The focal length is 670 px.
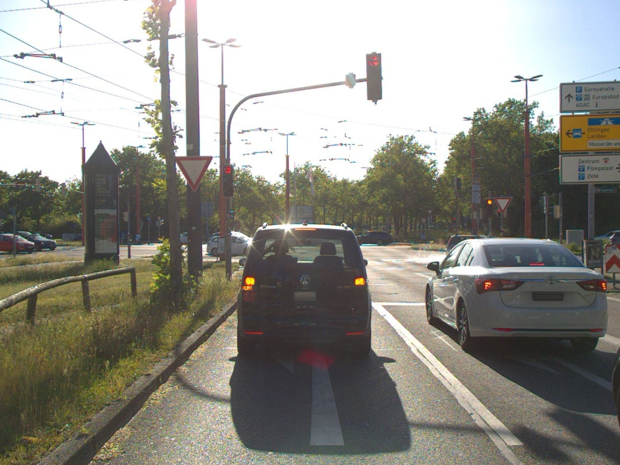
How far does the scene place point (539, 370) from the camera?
760 cm

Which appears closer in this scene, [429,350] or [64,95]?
[429,350]

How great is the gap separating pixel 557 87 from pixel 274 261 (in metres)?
16.4

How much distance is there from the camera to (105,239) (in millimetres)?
29839

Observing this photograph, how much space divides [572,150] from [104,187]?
64.1 ft

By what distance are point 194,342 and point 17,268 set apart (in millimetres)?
20422

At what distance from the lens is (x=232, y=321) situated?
38.4ft

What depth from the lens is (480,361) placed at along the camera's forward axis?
26.8ft

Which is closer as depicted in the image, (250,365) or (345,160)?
(250,365)

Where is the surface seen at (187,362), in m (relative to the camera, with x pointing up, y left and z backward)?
(-1.45, 1.44, -7.83)

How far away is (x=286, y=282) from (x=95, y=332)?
91.4 inches

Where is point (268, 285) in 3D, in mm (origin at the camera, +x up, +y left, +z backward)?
(-605, 503, -8013)

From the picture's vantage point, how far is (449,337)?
10099 mm

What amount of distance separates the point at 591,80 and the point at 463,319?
16296 mm

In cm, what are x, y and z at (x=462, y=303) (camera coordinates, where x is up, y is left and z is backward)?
(-96, -216, -941)

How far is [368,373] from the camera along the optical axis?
24.3ft

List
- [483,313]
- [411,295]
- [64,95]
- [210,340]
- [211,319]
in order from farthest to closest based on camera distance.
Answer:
[64,95] → [411,295] → [211,319] → [210,340] → [483,313]

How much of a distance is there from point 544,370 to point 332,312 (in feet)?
8.20

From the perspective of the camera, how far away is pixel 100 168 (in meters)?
29.6

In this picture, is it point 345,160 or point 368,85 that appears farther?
point 345,160

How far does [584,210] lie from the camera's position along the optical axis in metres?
74.6

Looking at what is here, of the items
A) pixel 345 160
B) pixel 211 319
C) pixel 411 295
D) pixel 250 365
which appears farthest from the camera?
pixel 345 160

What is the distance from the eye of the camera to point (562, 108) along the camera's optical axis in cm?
2245
